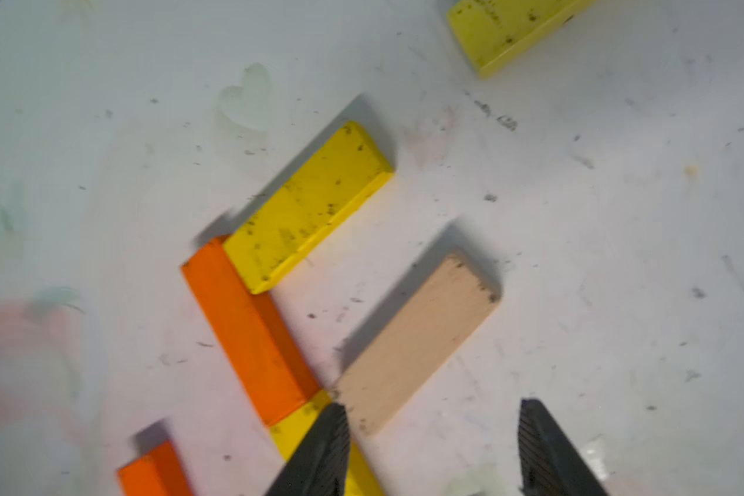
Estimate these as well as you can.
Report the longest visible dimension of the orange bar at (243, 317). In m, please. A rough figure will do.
Roughly 0.09m
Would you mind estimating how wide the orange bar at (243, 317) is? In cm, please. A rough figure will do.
Roughly 3cm
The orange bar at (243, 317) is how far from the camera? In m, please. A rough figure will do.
Roughly 0.20m
